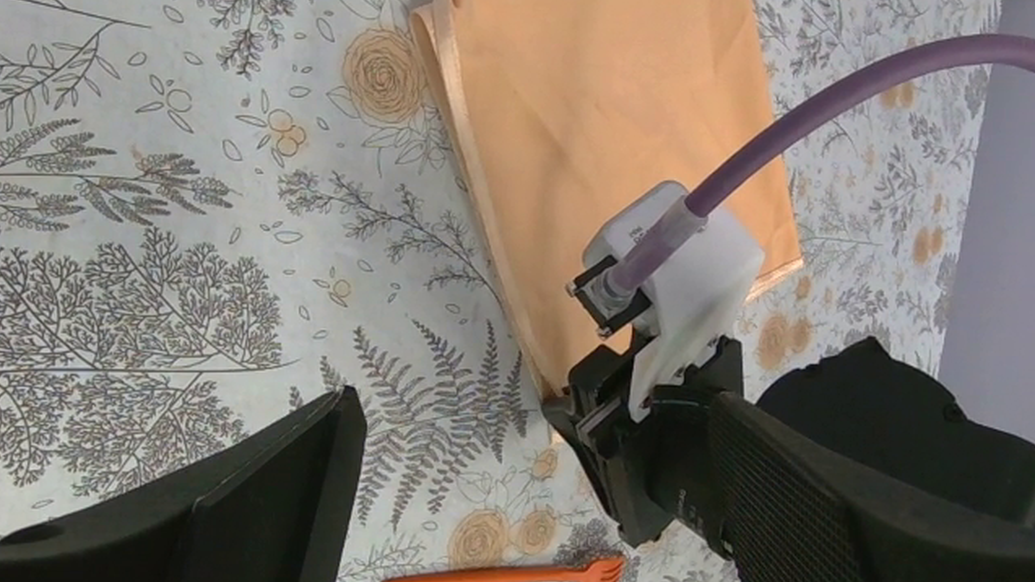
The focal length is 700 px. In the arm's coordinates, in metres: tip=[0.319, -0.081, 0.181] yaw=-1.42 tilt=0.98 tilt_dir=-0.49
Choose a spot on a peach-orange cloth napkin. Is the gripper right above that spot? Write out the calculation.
Peach-orange cloth napkin: at (592, 56)
Going straight down, the gripper lands at: (249, 312)
Gap right in the picture ≈ 0.179 m
Gap up in the picture ≈ 0.120 m
Picture right, in the arm's axes = (cos(yaw), sin(yaw)) = (cos(-1.42), sin(-1.42)) = (0.150, -0.989)
Picture up, in the arm's axes = (-sin(yaw), cos(yaw)) = (0.989, 0.150)
Move = gap right × picture right + gap up × picture up = 0.179 × (0.150, -0.989) + 0.120 × (0.989, 0.150) = (0.146, -0.159) m
Target = tip + move = (0.319, -0.081) + (0.146, -0.159) = (0.465, -0.240) m
Length of the move = √(0.146² + (-0.159)²) = 0.216 m
Lined up (within 0.02 m)? 0.216 ≥ 0.02, so no
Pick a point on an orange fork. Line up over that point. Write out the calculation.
Orange fork: at (597, 579)
Going straight down, the gripper lands at: (249, 312)
Gap right in the picture ≈ 0.189 m
Gap up in the picture ≈ -0.178 m
Picture right, in the arm's axes = (cos(yaw), sin(yaw)) = (cos(-1.42), sin(-1.42)) = (0.150, -0.989)
Picture up, in the arm's axes = (-sin(yaw), cos(yaw)) = (0.989, 0.150)
Move = gap right × picture right + gap up × picture up = 0.189 × (0.150, -0.989) + (-0.178) × (0.989, 0.150) = (-0.148, -0.214) m
Target = tip + move = (0.319, -0.081) + (-0.148, -0.214) = (0.171, -0.295) m
Length of the move = √((-0.148)² + (-0.214)²) = 0.260 m
Lined up already (within 0.02 m)? 0.260 ≥ 0.02, so no
